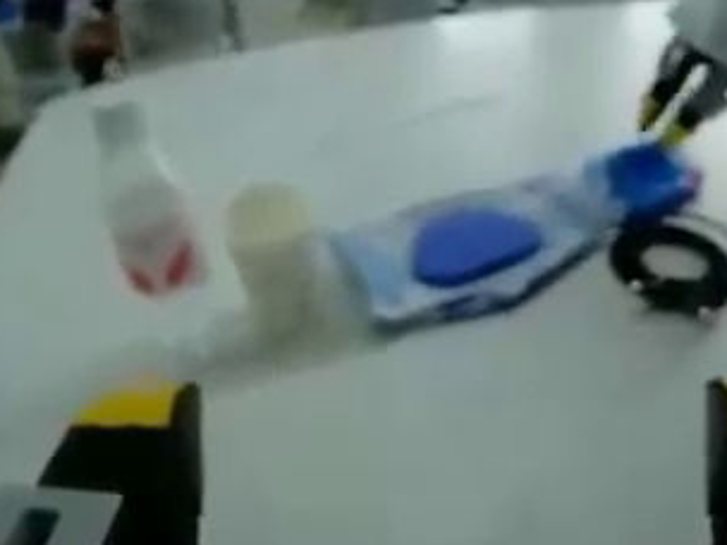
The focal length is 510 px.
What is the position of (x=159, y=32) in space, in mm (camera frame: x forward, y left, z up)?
(2293, 1117, 1179)

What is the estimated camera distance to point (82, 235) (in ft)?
1.55

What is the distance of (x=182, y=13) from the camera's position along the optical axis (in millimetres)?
2201

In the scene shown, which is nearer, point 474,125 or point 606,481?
point 606,481

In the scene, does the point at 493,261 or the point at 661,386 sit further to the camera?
the point at 493,261

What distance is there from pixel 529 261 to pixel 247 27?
9.918 ft

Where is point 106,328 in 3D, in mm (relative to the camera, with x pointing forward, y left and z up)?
(366, 204, -52)

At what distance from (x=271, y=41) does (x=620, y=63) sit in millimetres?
2682

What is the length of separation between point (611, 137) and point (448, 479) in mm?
471

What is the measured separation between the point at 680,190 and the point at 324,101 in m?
0.50

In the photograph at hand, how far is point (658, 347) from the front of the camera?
11.59 inches

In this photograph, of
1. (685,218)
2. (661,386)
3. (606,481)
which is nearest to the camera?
(606,481)

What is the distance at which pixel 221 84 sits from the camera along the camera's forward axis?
839 mm

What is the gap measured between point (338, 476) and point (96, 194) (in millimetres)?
457

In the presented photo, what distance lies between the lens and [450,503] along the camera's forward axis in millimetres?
240

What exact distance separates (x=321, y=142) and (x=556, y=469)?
46.7 cm

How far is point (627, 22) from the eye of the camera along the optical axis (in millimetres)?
1097

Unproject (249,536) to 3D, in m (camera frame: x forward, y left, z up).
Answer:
(0.234, 0.062, -0.138)

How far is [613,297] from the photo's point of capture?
1.115 ft

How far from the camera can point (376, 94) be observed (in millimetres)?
720

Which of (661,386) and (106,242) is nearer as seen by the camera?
(661,386)

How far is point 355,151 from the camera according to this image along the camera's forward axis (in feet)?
1.86

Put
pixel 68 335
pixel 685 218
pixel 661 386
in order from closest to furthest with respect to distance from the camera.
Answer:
pixel 661 386 < pixel 68 335 < pixel 685 218
